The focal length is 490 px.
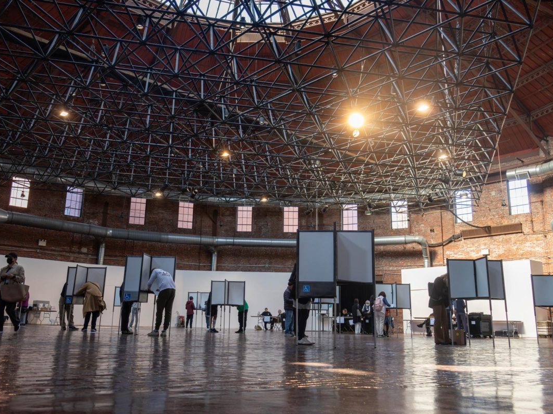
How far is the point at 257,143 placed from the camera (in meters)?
21.2

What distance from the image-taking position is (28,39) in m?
18.3

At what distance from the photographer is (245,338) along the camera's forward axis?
1216 cm

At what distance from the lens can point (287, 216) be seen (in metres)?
33.4

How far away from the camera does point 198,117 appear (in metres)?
21.0

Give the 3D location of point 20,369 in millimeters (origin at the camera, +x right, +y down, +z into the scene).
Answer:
(-1860, 1183, 3532)

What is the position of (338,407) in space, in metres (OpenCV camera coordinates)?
(0.30, 0.95, 2.33)

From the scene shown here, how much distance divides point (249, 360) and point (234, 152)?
17.8 meters

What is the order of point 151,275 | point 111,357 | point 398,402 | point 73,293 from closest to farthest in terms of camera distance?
1. point 398,402
2. point 111,357
3. point 151,275
4. point 73,293

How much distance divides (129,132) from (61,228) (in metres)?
7.96

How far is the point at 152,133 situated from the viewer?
2028 centimetres

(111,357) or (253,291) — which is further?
(253,291)

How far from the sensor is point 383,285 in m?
22.1

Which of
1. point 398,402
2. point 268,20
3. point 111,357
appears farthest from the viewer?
point 268,20

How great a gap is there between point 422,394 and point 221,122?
1708 centimetres

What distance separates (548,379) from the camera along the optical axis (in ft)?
12.6

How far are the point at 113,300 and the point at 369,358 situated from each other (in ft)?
77.9

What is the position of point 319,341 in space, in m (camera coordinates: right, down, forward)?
(0.94, 2.95, 10.68)

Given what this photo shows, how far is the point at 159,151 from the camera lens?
23293mm

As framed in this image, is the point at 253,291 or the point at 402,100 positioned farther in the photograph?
the point at 253,291

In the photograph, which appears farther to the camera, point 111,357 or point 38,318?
point 38,318

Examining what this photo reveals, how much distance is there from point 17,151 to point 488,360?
2694 cm

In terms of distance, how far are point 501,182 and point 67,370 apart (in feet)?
89.3
